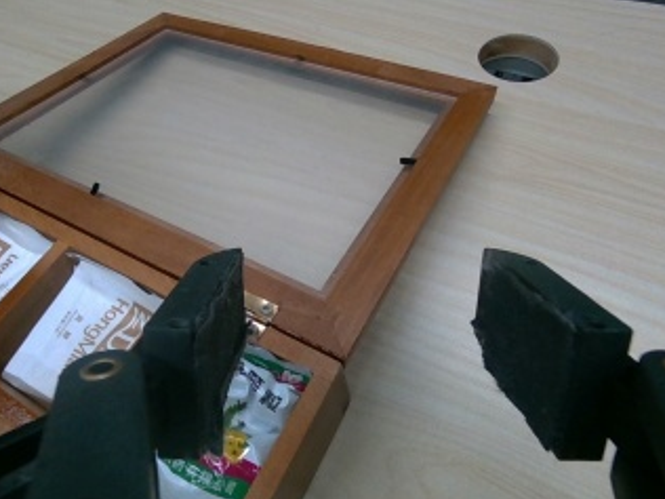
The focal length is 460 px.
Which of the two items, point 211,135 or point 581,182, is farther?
point 211,135

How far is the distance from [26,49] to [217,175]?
0.781ft

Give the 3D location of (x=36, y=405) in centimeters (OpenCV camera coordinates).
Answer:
(-10.7, 5.6, 16.1)

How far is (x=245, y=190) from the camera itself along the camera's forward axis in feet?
0.86

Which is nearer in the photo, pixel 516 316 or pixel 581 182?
pixel 516 316

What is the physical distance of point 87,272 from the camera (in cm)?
18.8

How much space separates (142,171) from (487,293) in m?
0.24

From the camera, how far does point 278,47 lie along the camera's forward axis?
307 mm

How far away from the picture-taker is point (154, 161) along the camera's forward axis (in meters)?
0.28

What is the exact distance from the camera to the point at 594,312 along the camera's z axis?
7.3cm

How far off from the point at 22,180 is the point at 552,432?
24.3cm

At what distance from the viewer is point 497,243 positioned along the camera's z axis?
23.0cm

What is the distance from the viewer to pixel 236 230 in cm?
24.8

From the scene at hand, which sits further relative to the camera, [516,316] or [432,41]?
[432,41]

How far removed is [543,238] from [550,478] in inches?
4.29

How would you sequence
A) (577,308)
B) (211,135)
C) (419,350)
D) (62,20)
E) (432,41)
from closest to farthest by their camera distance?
(577,308)
(419,350)
(211,135)
(432,41)
(62,20)

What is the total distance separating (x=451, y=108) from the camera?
9.87 inches

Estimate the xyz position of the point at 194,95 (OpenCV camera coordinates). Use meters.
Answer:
(-0.095, -0.106, 0.312)

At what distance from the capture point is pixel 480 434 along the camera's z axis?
0.18 meters

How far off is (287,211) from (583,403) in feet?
0.64

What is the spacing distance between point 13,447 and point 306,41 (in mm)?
325

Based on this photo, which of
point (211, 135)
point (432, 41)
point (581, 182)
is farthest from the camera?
point (432, 41)

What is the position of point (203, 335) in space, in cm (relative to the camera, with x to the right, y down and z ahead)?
(-2.1, 1.4, 7.3)
